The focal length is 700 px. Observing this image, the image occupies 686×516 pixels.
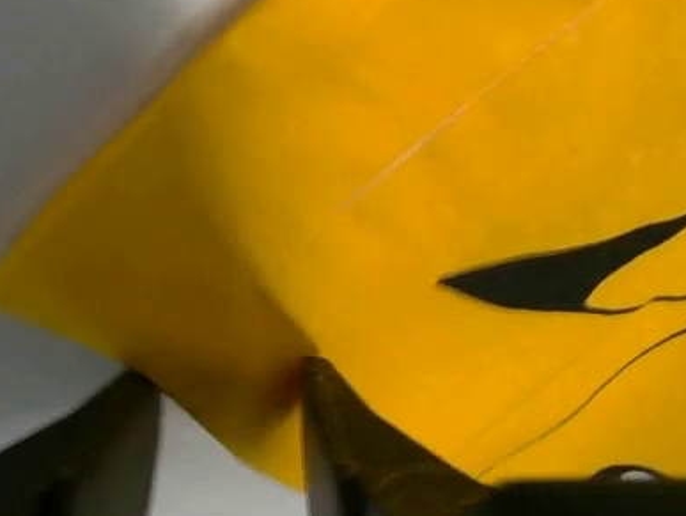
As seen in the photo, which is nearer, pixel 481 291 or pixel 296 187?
pixel 296 187

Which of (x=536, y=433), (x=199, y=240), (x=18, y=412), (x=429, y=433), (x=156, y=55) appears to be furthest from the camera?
(x=536, y=433)

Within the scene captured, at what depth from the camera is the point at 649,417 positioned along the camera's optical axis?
0.219m

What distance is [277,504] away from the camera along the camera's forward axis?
0.207m

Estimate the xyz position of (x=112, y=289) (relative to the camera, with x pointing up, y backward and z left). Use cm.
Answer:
(-0.6, -12.0, 4.1)

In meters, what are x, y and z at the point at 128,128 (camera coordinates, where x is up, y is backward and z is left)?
(0.019, -0.102, 0.032)

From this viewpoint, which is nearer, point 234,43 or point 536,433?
point 234,43

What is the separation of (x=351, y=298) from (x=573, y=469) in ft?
0.431

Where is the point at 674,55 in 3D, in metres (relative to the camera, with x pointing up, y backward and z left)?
(0.034, -0.128, -0.056)

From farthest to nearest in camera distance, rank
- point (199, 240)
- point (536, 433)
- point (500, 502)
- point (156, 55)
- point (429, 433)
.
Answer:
1. point (536, 433)
2. point (429, 433)
3. point (199, 240)
4. point (156, 55)
5. point (500, 502)

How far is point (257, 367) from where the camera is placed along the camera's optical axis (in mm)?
145

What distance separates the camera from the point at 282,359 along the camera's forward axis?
14.6cm

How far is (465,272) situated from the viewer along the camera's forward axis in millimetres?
146

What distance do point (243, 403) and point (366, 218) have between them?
0.053 meters

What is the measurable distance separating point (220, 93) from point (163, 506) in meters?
0.130

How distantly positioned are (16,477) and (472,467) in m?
0.152

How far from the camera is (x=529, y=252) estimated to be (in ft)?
0.490

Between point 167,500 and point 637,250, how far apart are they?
5.25 inches

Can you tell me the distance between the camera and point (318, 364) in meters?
0.134

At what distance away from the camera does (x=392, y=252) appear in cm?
13.5

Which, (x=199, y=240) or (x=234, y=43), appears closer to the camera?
(x=234, y=43)

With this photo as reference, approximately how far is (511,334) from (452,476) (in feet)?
0.285

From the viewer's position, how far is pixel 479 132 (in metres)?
0.123
